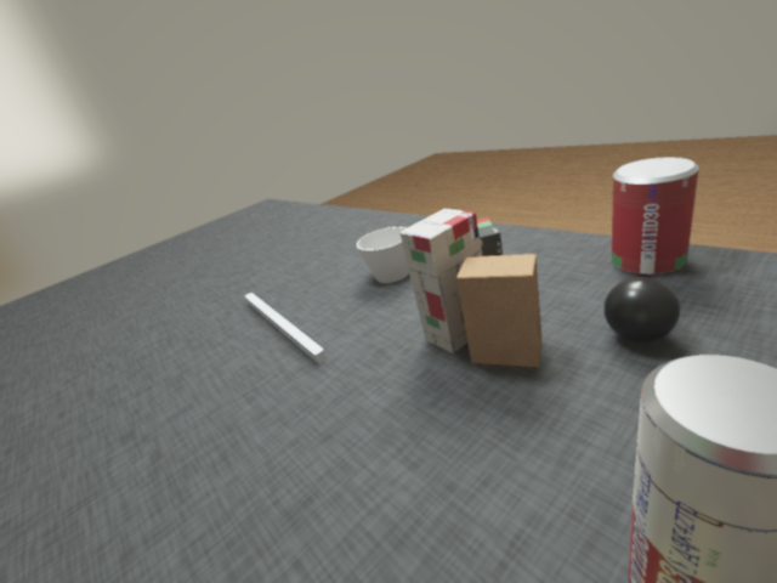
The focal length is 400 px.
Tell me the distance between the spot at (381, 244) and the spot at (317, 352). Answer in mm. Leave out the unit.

234

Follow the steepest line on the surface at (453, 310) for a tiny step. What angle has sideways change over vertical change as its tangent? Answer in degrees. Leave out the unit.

0

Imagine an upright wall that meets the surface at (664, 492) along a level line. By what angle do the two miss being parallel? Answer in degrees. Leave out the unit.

0

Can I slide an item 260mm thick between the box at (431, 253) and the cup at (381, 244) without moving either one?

No

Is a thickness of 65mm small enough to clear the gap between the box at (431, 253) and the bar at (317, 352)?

Yes

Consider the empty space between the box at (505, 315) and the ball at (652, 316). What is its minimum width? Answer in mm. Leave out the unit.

54

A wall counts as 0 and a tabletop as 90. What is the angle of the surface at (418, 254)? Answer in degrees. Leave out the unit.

0

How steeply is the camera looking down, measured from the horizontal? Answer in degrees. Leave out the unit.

27

